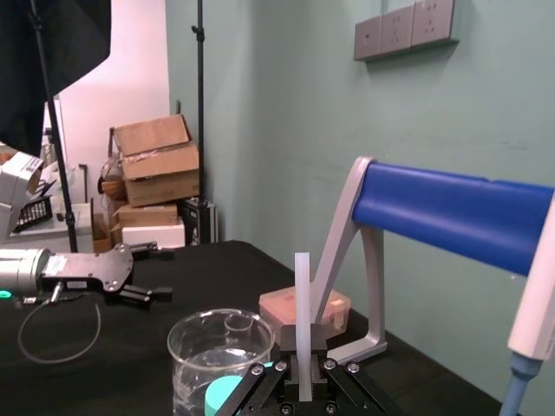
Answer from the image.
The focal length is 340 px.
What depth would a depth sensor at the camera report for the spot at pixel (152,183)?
1.84 m
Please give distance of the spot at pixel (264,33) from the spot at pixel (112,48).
1.59 m
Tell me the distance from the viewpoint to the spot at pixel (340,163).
1.00 m
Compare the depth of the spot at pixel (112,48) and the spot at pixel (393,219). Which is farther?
The spot at pixel (112,48)
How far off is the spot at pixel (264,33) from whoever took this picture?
1.28 m
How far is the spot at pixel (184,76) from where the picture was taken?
2.24 m
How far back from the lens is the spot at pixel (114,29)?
2.31 m
